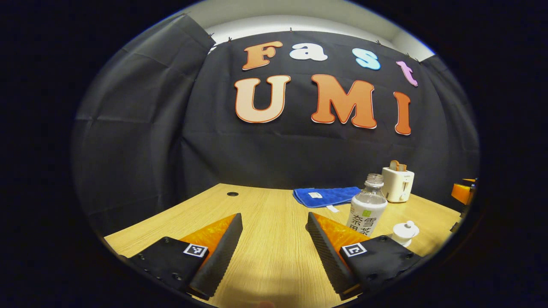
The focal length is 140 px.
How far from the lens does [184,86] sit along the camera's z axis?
1.907 ft

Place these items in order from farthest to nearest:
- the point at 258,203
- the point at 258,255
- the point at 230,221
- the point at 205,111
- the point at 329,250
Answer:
the point at 205,111 > the point at 258,203 > the point at 258,255 > the point at 230,221 > the point at 329,250

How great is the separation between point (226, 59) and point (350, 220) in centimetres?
99.8

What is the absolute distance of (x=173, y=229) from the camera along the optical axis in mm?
230

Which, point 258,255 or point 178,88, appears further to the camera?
point 178,88

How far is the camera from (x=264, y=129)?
63.4 cm

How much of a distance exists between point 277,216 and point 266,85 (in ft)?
2.158

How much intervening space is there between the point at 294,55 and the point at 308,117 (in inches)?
17.26

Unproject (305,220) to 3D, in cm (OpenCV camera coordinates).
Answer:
(9.4, 22.2, 37.6)

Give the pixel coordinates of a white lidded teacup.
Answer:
(404, 231)

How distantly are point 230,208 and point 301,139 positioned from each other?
45.1 cm

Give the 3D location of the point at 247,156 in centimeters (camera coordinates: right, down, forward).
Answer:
(-13.7, -0.1, 66.5)

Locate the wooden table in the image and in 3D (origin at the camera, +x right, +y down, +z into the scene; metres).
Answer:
(265, 214), at (-0.031, 0.211, 0.410)

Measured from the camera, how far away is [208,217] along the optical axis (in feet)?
1.123

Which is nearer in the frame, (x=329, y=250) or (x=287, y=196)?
(x=329, y=250)

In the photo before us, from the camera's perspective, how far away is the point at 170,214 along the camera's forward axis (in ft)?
0.958

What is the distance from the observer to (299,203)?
0.505 metres

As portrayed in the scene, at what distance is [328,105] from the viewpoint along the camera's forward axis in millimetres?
577

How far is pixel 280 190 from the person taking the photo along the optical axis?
0.659 metres
